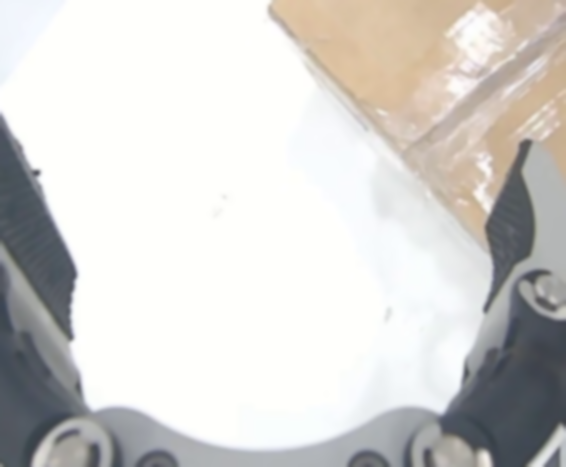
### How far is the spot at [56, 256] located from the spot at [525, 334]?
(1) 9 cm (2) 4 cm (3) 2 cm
(1) 9 cm

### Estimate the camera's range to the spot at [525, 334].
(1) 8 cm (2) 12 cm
(1) 8 cm

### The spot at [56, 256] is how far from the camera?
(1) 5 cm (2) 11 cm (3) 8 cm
(2) 11 cm

